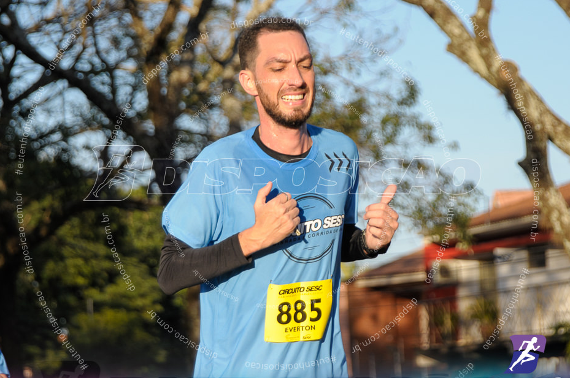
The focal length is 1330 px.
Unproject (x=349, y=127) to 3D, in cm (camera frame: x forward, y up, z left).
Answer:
(1093, 51, -53)

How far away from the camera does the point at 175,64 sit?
12.3 metres

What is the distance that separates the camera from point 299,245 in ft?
15.5

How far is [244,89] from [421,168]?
441 centimetres

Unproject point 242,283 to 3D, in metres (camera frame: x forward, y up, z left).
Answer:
(4.60, -0.33, 0.15)

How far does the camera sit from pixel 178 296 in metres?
28.2

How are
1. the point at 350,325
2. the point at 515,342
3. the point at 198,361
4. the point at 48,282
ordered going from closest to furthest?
the point at 198,361
the point at 515,342
the point at 48,282
the point at 350,325

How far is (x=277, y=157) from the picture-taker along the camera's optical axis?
497 cm

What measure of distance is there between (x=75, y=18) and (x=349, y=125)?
3718mm

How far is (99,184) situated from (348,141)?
7180mm

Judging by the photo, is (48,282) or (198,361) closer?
(198,361)

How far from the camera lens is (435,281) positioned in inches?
979

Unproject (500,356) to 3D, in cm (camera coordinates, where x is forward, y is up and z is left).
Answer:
(1833, -230, -297)

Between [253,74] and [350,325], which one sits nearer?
[253,74]

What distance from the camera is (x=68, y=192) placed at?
581 inches

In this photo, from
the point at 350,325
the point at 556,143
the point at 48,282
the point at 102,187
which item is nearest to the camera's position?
the point at 556,143

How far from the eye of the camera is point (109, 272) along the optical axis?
90.3 ft

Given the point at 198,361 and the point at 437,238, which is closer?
the point at 198,361

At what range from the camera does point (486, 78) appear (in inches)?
400

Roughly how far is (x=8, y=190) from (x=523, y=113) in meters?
6.61

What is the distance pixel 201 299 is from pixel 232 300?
0.36ft

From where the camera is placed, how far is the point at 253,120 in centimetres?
1110

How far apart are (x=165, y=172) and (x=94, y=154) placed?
13.8ft
